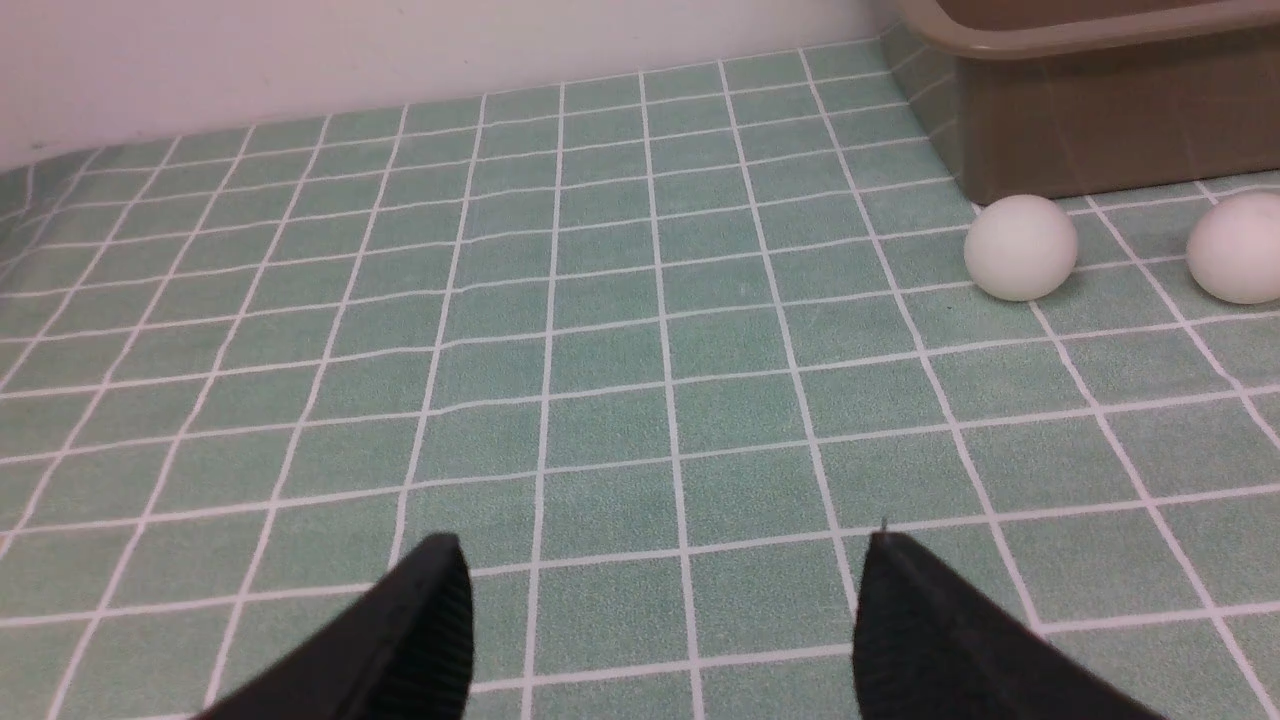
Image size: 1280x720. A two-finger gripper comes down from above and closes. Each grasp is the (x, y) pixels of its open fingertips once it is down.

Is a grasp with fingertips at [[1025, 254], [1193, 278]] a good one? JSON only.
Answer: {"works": false, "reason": "finger_hits_object"}

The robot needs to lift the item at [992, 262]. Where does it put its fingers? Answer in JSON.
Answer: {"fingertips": [[933, 263], [1099, 284]]}

